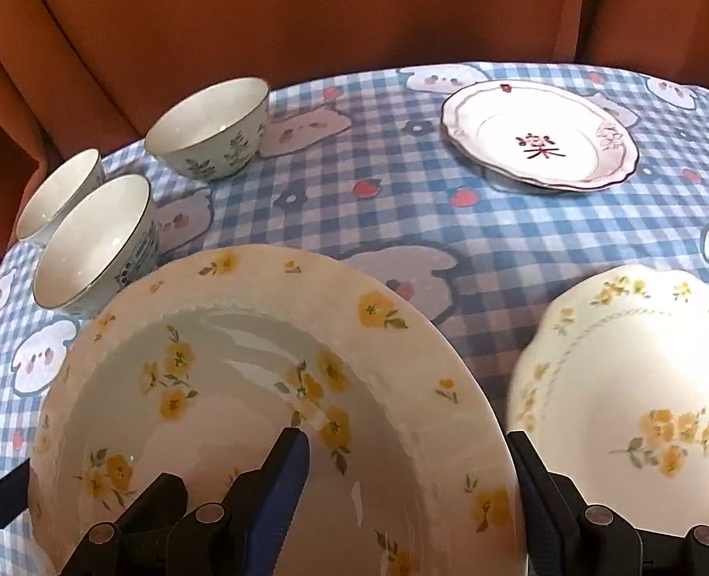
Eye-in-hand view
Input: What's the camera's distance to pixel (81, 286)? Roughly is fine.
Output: approximately 0.27m
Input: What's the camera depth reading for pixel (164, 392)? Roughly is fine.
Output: approximately 0.14m
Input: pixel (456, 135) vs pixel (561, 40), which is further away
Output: pixel (561, 40)
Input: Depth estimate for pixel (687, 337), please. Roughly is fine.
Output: approximately 0.18m
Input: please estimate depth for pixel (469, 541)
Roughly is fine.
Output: approximately 0.08m
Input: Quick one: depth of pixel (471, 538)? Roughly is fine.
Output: approximately 0.08m
